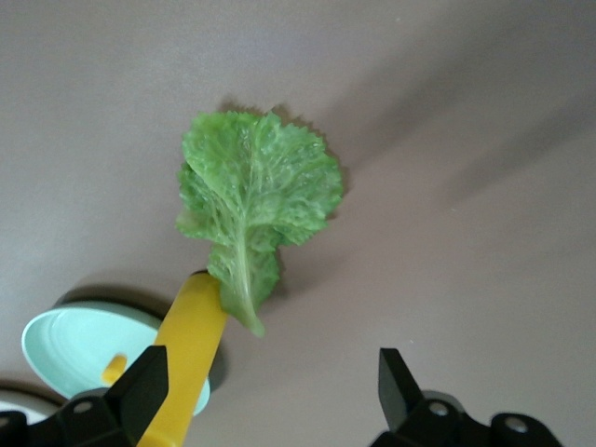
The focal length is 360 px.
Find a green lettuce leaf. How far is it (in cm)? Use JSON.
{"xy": [262, 188], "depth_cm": 24.8}
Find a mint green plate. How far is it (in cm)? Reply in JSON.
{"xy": [71, 342], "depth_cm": 39.2}
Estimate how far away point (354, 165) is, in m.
0.248
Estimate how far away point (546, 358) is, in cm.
33.6
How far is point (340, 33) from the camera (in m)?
0.203
